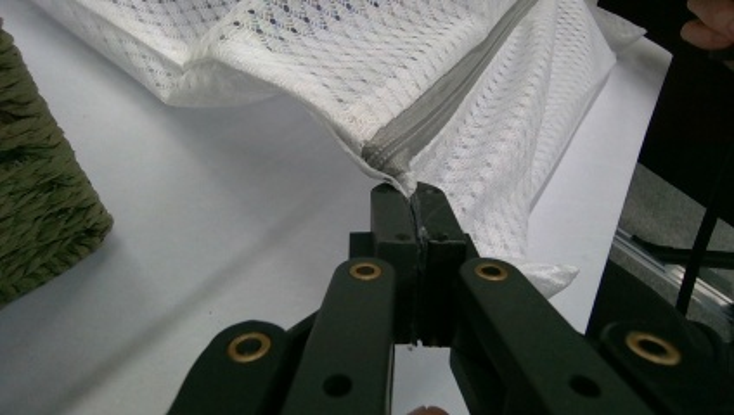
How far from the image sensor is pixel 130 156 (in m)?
0.15

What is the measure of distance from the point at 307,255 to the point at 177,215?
50mm

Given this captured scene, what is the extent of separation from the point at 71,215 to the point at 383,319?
3.81 inches

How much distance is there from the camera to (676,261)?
1.14 metres

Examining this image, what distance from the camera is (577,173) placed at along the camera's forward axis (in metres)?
0.22

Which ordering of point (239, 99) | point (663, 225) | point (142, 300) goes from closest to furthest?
point (142, 300) < point (239, 99) < point (663, 225)

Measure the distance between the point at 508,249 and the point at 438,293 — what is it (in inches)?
3.66

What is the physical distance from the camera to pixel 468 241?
0.09 m

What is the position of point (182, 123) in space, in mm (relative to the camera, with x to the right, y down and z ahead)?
(-80, -36, 162)

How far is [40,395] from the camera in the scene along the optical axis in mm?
98

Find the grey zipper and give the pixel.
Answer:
(450,95)

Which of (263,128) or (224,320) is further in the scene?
(263,128)

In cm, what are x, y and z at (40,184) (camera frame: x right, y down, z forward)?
(-8.0, -0.6, 9.1)

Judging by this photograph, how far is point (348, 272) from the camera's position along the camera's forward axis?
75 mm

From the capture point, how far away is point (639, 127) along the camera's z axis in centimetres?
27.3

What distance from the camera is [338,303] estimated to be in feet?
0.22

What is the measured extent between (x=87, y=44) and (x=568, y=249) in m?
0.25

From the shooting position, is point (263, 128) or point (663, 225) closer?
point (263, 128)
